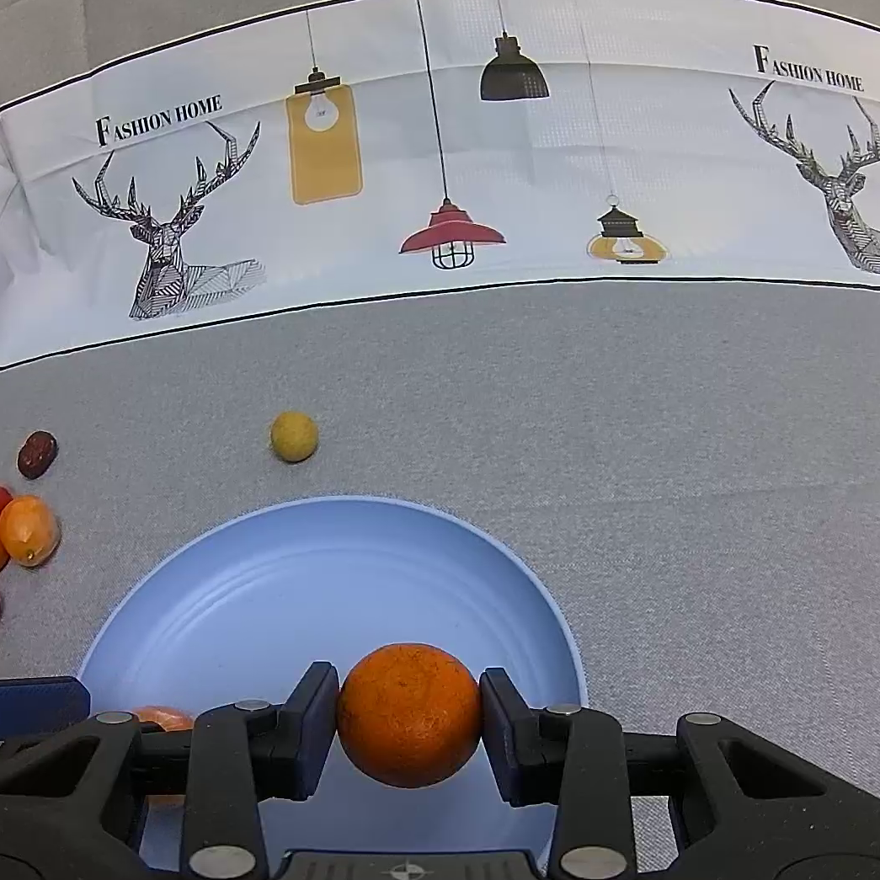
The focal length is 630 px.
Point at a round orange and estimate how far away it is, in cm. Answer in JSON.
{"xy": [409, 716], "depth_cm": 12.8}
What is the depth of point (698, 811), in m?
0.07
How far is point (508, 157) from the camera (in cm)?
45.7
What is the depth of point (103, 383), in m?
0.42
